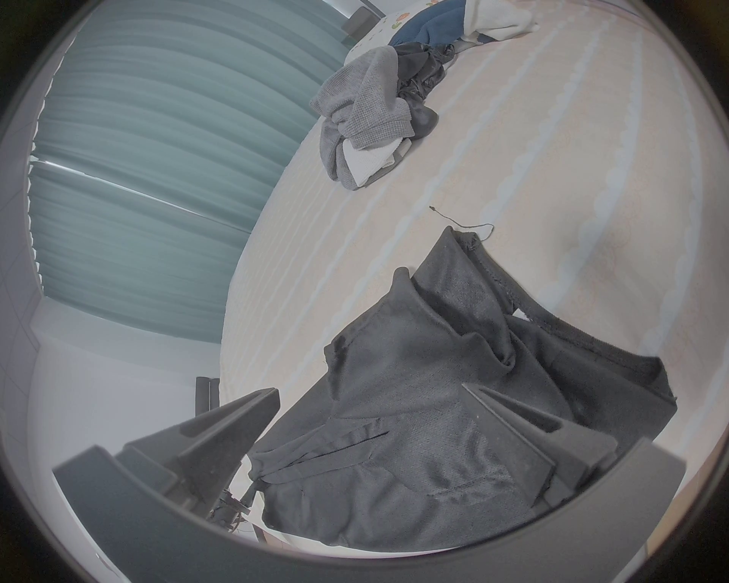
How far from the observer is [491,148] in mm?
149

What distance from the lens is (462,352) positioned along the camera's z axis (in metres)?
0.125

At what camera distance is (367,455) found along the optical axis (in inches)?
6.26

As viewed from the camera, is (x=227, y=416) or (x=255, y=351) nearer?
(x=227, y=416)

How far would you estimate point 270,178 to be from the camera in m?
1.199

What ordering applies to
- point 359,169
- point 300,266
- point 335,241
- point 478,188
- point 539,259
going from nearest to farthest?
point 539,259
point 478,188
point 359,169
point 335,241
point 300,266

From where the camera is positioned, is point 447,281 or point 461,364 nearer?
point 461,364

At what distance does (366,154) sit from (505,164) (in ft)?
0.590

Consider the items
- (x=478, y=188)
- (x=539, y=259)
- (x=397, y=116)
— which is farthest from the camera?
(x=397, y=116)

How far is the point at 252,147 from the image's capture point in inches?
39.48

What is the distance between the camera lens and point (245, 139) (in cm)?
94.9

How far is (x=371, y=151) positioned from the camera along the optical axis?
0.237 meters

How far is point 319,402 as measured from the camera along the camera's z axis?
23.0cm

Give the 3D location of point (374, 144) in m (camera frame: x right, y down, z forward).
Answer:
(0.014, -0.195, 0.225)

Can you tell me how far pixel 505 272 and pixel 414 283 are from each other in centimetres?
7.4

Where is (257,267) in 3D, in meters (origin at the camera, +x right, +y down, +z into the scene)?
(-0.407, -0.094, 0.699)

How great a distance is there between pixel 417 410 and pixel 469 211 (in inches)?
6.94

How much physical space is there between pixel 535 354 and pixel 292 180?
0.881 metres

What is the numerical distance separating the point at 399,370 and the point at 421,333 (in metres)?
0.040

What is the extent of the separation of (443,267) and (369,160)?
0.199 meters

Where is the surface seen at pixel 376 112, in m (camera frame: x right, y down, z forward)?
(0.015, -0.218, 0.189)

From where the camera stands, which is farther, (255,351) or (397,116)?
(255,351)

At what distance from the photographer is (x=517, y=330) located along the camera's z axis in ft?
0.343
